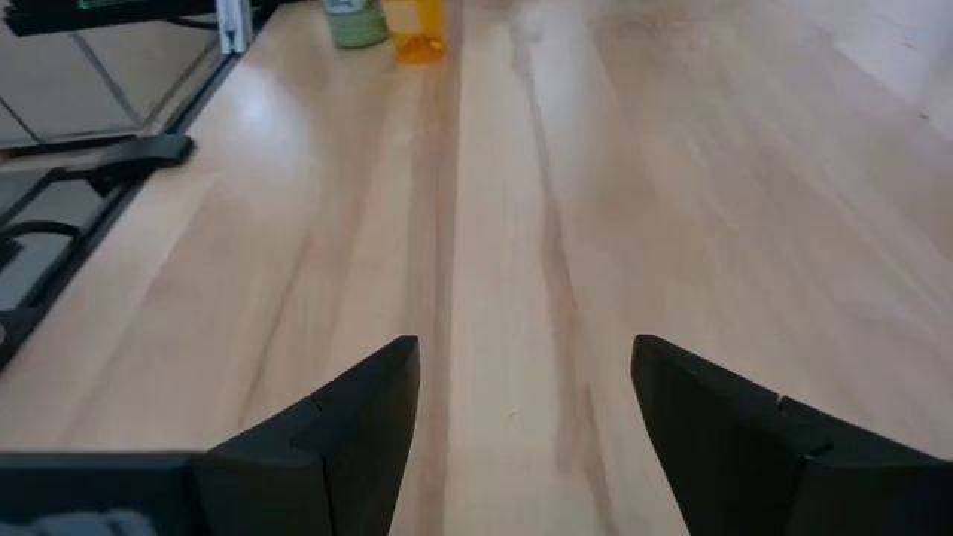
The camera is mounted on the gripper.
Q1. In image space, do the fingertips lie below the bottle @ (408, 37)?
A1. Yes.

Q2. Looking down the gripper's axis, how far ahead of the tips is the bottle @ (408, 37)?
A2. 272 millimetres forward.

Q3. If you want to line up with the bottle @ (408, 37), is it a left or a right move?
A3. Should be left.

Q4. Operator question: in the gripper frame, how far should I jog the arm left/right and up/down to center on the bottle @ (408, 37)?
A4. You'd move 60 millimetres left and 90 millimetres up.

